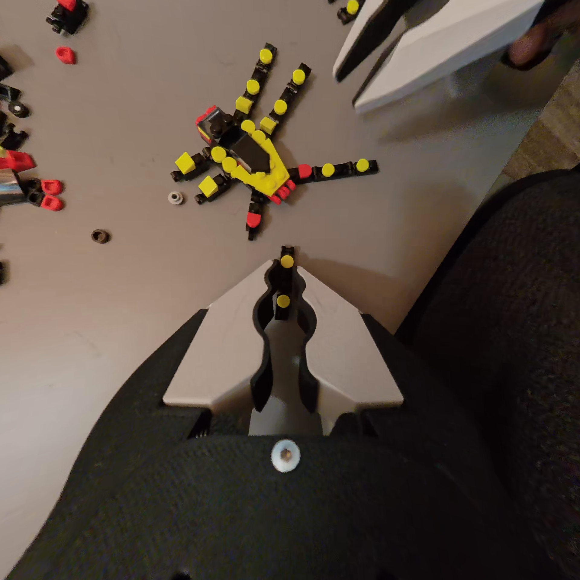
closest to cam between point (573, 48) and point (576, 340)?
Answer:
point (576, 340)
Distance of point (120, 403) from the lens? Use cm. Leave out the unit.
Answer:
6.4
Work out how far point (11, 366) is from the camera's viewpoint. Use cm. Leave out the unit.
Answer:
12.8
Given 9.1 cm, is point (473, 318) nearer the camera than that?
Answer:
No
